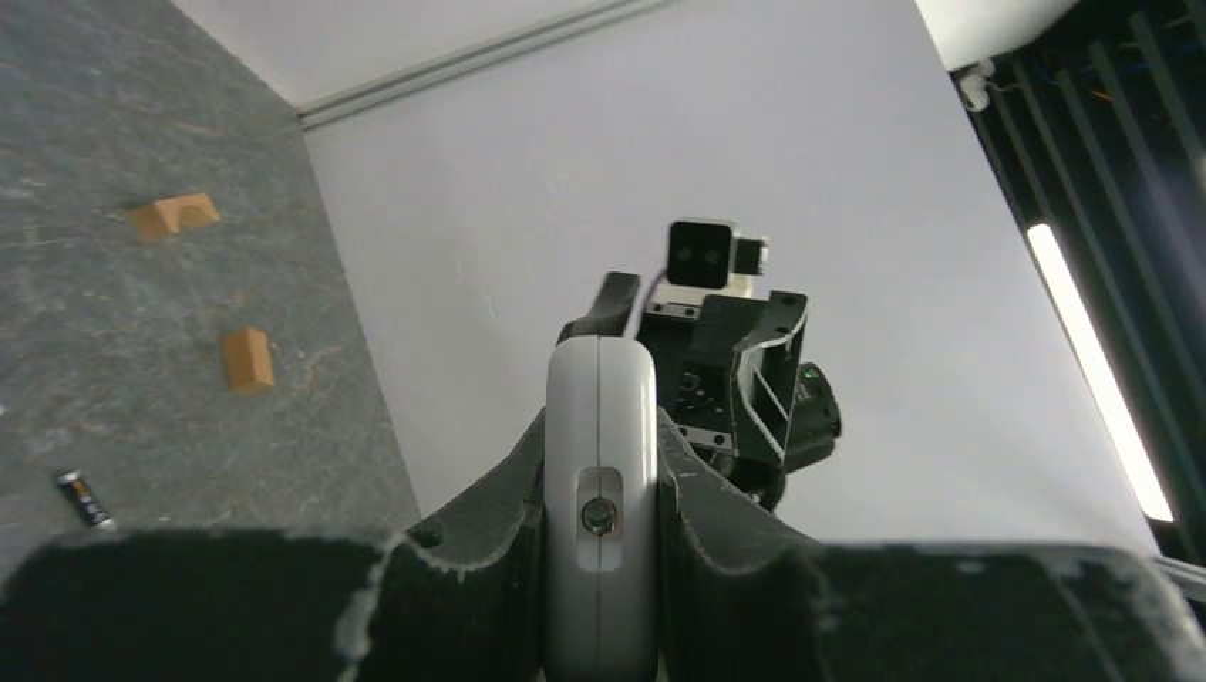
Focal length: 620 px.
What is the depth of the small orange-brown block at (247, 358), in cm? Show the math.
Actual span ≈ 5.4 cm
Opposite edges: (244, 328), (252, 390)
Apparent span = √((252 - 244)² + (390 - 328)²) = 63 px
Depth = focal length × actual span / apparent span = 620 × 5.4 / 63 = 53.1 cm
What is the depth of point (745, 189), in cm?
89.9
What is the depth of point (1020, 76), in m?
2.140
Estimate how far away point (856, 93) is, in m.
0.906
